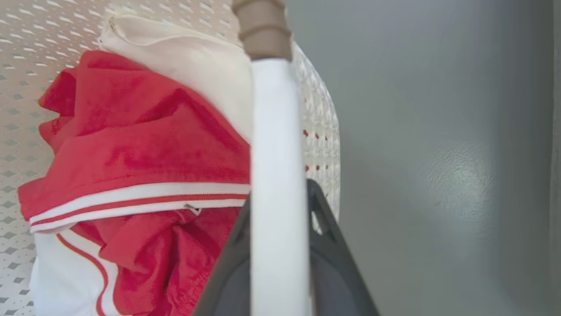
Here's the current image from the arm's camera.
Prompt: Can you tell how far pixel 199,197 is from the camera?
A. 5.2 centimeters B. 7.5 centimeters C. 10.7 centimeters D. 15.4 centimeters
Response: D

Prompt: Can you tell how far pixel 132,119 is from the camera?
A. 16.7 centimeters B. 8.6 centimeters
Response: A

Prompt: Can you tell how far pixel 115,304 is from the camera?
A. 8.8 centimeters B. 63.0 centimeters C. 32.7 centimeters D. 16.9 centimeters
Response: D

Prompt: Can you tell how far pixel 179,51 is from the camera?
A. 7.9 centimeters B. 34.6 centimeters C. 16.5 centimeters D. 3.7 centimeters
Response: C

